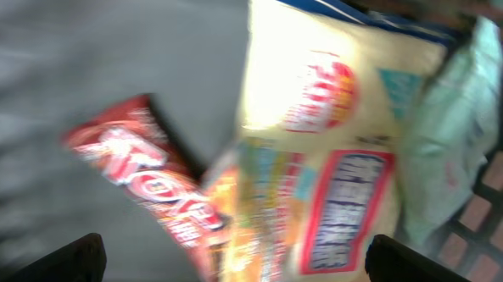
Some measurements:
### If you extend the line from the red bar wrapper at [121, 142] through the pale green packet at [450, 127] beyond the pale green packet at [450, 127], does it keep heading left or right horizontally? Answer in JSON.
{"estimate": "right"}

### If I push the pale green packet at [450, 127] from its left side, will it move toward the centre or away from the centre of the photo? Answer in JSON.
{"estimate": "away from the centre"}

